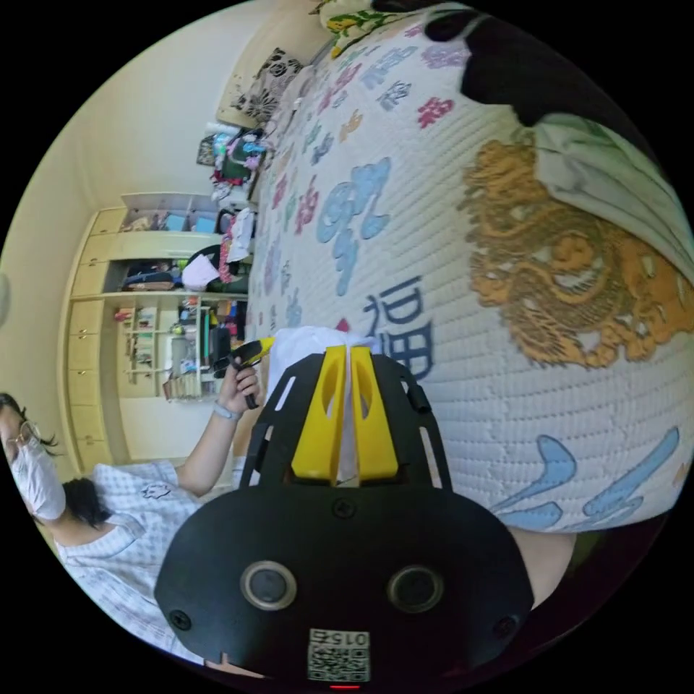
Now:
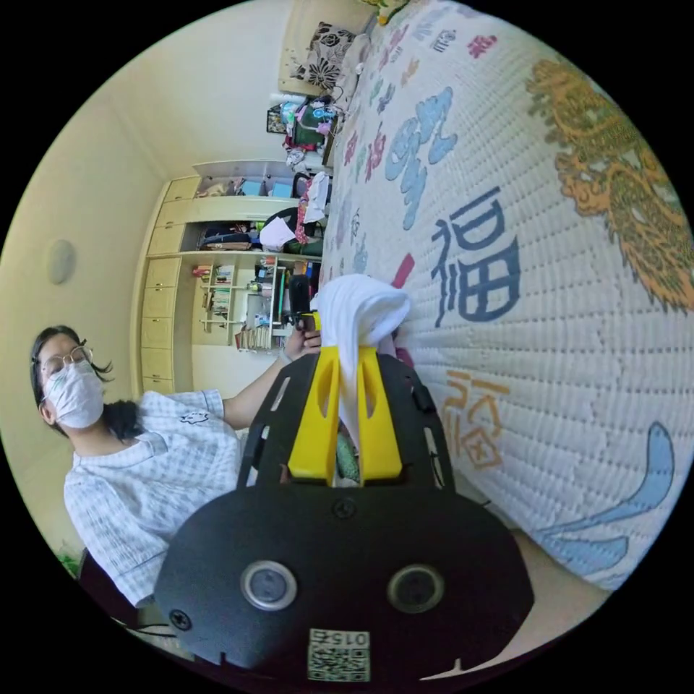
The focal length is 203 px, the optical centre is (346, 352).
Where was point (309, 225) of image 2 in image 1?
[232, 264]
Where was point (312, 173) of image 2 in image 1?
[237, 209]
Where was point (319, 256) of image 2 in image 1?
[244, 295]
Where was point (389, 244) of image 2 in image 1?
[323, 305]
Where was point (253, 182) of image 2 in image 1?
[177, 216]
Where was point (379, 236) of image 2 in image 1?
[313, 294]
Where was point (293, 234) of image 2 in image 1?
[216, 273]
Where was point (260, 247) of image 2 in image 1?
[182, 287]
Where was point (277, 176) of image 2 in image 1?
[201, 211]
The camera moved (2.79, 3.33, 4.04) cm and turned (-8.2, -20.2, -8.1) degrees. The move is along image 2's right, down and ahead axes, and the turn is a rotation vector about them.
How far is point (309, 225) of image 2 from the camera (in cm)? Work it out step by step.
Same point in image 1: (232, 264)
Lens distortion: too large to triangulate
Depth by eye ≈ 161.0 cm
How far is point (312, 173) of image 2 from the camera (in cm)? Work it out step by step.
Same point in image 1: (237, 209)
Lens distortion: too large to triangulate
Depth by eye ≈ 178.2 cm
